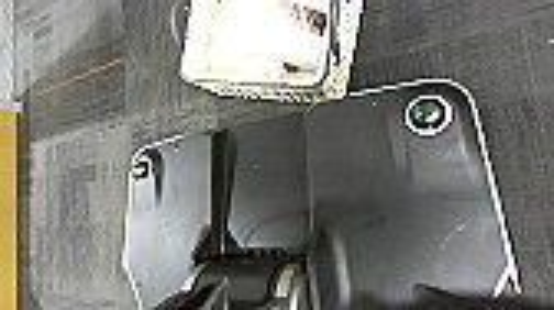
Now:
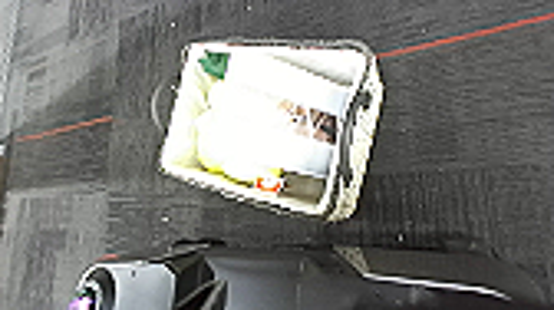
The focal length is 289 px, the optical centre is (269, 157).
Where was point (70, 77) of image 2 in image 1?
[77, 29]
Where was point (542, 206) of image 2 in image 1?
[487, 65]
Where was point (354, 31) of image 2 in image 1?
out of view
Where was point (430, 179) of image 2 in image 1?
[403, 61]
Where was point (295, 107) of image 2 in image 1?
[291, 3]
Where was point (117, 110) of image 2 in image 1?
[127, 51]
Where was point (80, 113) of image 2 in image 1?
[92, 61]
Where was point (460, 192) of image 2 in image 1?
[426, 66]
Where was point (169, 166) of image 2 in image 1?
[190, 73]
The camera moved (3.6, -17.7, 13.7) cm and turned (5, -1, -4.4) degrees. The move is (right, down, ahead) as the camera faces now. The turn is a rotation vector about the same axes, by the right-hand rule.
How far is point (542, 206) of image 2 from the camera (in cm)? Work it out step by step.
Match in image 1: (487, 65)
Lens distortion: small
Without the rotation = (487, 65) rotated by (-5, 1, 4.4) degrees = (496, 108)
Disparity in y = 108 - 206 = -98 px
Pixels from centre = 108 - 157 = -49 px
Depth = (focal length × move down - pixels from centre × move ahead) / disparity = (289 × (-17.7) - (-49) × 13.7) / (-98) = (-5115.3 - (-671.3)) / (-98) = -4444 / (-98) = 45.3 cm
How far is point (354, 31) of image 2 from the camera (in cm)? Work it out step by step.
Match in image 1: out of view, so can't triangulate
Depth by eye ≈ 63.3 cm
